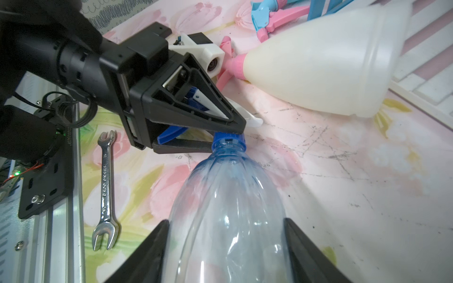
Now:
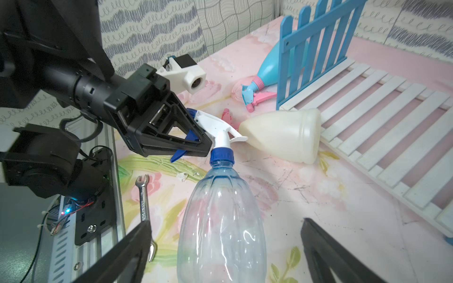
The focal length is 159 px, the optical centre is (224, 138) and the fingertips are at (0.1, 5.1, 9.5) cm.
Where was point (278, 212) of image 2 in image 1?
[300, 191]
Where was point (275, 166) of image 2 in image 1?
[299, 122]
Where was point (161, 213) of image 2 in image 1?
[129, 183]
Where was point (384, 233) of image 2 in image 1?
out of view
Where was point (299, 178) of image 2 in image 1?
[338, 141]
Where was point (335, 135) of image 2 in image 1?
[411, 71]
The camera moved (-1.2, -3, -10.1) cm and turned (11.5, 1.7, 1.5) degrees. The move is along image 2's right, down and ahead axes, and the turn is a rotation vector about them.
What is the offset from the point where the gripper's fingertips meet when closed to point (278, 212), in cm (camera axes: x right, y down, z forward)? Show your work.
Match in image 1: (300, 191)
Lens distortion: small
Corrected for the turn = (300, 191) rotated by (-11.5, -1.7, -1.5) degrees = (303, 226)
Disparity in x = 303 - 278 = 25 px
Pixels from centre = 303 - 224 = 79 px
Depth = (focal length * move right - pixels from centre * move ahead) / disparity = (159 * (-1.2) - 79 * (-10.1)) / 25 = (-190.8 - (-797.9)) / 25 = 607.1 / 25 = 24.3 cm
Right of the camera ~ 8.3 cm
Down from the camera ~ 10.6 cm
From the fingertips = (right, down, depth) - fingertips = (8.3, 10.6, 24.3) - (0.1, 5.1, 9.5) = (8.2, 5.5, 14.8) cm
Between the fingers? no
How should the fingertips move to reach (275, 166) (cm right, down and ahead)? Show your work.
Match in image 1: (299, 122)
Lens distortion: small
Corrected for the turn = (299, 122) rotated by (-11.5, -1.7, -1.5) degrees = (293, 152)
Disparity in x = 293 - 275 = 18 px
Pixels from centre = 293 - 224 = 69 px
Depth = (focal length * move right - pixels from centre * move ahead) / disparity = (159 * (-1.2) - 69 * (-10.1)) / 18 = (-190.8 - (-696.9)) / 18 = 506.1 / 18 = 28.1 cm
Right of the camera ~ 9.2 cm
Down from the camera ~ 4.7 cm
From the fingertips = (right, down, depth) - fingertips = (9.2, 4.7, 28.1) - (0.1, 5.1, 9.5) = (9.1, -0.4, 18.6) cm
Between the fingers? no
